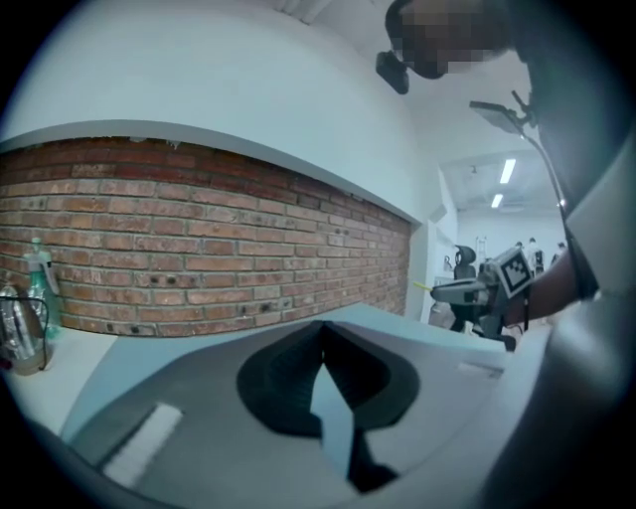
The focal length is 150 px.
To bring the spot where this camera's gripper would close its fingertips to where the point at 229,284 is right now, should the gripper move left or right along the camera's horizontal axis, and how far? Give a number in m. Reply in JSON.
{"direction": "left", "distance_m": 0.324}

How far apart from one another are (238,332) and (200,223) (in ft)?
1.363

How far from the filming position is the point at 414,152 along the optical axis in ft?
4.116

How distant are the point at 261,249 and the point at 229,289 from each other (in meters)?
0.191

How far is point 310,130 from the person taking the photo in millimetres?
494

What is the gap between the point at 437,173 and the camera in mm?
1222

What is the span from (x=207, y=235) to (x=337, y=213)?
604mm

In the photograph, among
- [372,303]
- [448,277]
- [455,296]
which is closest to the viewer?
[455,296]

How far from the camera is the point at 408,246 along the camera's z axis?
1447 millimetres

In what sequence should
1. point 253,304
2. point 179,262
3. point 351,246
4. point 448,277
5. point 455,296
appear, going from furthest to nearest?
point 448,277 > point 351,246 > point 253,304 > point 179,262 > point 455,296

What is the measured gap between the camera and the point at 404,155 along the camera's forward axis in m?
1.061

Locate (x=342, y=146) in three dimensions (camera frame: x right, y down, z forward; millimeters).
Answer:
(107, -473, 599)

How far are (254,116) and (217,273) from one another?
21.08 inches

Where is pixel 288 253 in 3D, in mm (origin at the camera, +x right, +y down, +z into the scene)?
(-125, 9, 621)

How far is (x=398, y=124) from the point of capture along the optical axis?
1044 mm

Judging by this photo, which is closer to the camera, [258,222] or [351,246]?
[258,222]

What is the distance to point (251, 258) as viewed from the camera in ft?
1.736

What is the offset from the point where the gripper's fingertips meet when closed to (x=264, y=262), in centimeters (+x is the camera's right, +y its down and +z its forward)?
(-21.5, -0.7, 45.1)

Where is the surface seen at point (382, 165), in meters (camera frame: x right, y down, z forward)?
(0.387, -0.523, 0.810)

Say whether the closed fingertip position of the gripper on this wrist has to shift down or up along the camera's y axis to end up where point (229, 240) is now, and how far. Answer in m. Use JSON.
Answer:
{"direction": "up", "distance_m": 0.091}

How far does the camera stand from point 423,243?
1.353 meters

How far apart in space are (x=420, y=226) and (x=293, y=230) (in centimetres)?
139.0

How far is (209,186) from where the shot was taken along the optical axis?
1.382ft

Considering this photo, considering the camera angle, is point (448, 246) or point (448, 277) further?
point (448, 246)

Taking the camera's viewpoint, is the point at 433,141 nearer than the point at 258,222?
No

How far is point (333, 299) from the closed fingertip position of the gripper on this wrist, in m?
0.716

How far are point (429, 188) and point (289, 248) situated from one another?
5.178 ft
